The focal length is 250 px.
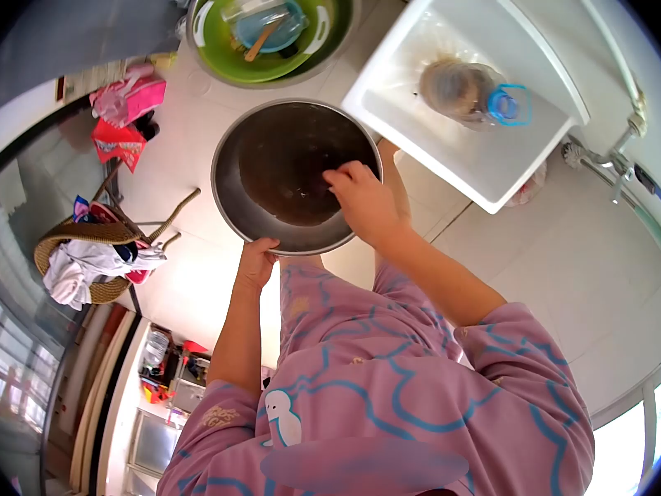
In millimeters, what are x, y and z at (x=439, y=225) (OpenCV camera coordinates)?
(545, -117, 1188)

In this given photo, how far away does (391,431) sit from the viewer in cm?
14.9

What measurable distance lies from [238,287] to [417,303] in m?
0.355

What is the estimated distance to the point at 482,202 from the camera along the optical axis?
1.784ft

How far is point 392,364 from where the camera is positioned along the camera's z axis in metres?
0.227

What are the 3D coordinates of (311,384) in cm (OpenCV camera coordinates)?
(-1.8, 12.7, 21.1)

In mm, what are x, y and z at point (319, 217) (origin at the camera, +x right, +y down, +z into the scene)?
(-22, -59, 499)

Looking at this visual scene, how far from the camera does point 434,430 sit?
0.142 meters

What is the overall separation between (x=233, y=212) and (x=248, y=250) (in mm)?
75

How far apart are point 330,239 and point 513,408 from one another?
42.3 centimetres

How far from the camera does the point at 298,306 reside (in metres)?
0.543

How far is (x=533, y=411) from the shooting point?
0.124 m

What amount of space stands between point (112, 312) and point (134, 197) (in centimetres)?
203.4

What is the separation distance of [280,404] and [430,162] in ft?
1.696

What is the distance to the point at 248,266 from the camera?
17.27 inches

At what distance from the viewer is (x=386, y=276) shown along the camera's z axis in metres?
0.570

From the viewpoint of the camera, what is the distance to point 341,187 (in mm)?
356

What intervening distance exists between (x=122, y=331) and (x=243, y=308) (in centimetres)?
248.0
